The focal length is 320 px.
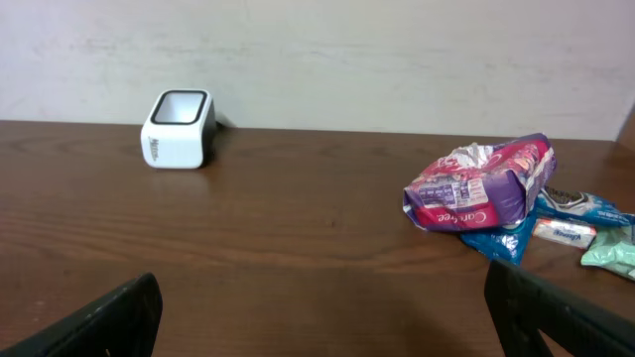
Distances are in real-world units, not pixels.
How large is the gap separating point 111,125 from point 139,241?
37.4 cm

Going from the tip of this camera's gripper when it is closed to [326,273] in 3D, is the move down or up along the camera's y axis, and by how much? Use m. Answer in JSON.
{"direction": "down", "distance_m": 0.060}

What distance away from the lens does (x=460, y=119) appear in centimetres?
59.8

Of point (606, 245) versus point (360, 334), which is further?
point (606, 245)

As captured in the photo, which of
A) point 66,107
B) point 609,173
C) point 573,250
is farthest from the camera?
point 66,107

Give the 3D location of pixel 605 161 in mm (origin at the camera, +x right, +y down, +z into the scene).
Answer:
(494, -27, 541)

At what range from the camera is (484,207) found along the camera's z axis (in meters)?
0.313

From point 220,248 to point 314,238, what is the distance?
101mm

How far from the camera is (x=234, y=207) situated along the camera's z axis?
15.87 inches

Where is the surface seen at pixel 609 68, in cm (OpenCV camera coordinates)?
(50.4, -18.5, 54.6)

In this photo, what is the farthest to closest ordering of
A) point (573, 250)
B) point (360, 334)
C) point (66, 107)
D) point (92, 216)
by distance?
point (66, 107), point (92, 216), point (573, 250), point (360, 334)

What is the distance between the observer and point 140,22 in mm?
529

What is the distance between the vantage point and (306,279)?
31.0 cm

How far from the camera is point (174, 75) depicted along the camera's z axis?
57.4cm

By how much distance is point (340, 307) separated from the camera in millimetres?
284

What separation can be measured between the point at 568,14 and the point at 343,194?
1.526 feet

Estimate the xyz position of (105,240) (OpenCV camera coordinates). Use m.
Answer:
(-0.226, 0.069, 0.346)

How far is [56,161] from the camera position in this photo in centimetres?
49.0

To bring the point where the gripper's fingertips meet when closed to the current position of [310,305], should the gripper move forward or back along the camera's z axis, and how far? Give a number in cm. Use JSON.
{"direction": "forward", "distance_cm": 18.9}

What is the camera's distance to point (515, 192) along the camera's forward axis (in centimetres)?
29.3

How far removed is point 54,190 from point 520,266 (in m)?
0.568

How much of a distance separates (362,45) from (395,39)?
5.4 centimetres

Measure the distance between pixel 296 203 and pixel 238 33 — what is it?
31.5 centimetres

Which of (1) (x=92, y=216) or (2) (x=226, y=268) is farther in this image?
(1) (x=92, y=216)

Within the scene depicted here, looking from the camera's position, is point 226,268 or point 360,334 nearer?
point 360,334

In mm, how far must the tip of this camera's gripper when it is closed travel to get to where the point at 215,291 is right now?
230

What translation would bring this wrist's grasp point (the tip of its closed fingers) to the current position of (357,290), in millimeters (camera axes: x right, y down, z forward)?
(40, 71, 205)
